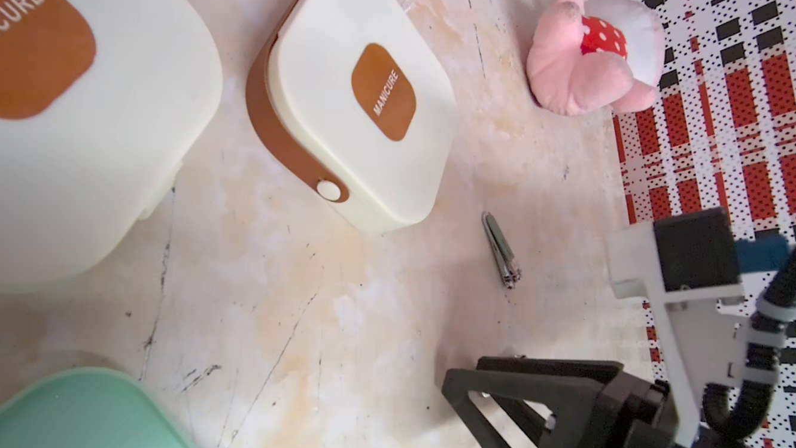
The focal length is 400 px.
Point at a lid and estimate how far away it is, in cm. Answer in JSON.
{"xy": [362, 98], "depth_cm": 18.7}
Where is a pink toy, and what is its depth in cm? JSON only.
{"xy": [597, 43], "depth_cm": 34.4}
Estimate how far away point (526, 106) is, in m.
0.37
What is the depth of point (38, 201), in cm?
10.2
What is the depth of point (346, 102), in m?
0.18
